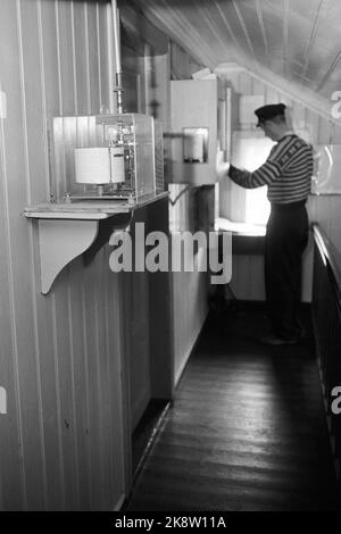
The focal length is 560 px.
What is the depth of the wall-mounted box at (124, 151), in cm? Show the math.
Opposite edges: (49, 157), (163, 158)
True size ≈ 31.8 cm
Size in the image = sqrt((163 - 49)^2 + (158 - 157)^2) = 114 px
Distance from the camera = focal length * true size / size in the image = 560 * 31.8 / 114 = 156.2 cm
